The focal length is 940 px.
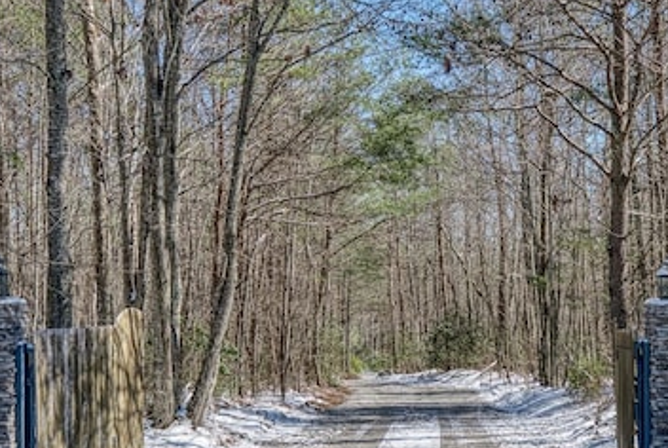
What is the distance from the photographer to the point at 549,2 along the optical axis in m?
15.0

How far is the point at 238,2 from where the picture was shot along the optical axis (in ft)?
63.0

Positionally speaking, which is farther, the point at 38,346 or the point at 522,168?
the point at 522,168

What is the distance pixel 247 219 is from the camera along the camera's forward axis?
20.5 meters

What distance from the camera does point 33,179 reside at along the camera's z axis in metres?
26.3

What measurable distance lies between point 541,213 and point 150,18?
1465 centimetres

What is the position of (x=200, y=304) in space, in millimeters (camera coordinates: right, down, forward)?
(-3917, 2363, 27357)

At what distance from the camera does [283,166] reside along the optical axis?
77.9ft

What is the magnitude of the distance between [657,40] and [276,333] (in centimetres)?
1632

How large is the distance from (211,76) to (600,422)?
10.5m

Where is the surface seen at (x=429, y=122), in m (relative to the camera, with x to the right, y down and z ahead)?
(1.91, -2.02, 19.06)

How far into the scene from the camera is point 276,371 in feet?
93.6

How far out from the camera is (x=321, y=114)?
19485 millimetres

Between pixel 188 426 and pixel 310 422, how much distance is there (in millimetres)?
5333

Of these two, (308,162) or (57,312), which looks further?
(308,162)

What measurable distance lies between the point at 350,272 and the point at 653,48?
29.3m

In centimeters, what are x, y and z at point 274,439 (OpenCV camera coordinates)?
(-105, 378, 1629)

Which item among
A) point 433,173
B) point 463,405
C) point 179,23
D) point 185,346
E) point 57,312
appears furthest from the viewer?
point 433,173

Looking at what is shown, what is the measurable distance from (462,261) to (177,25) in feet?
109

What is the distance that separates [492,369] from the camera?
40.6m

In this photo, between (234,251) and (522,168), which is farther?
(522,168)

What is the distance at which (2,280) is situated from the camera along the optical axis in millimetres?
8899

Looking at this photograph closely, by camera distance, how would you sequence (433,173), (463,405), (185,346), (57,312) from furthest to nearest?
(433,173), (463,405), (185,346), (57,312)
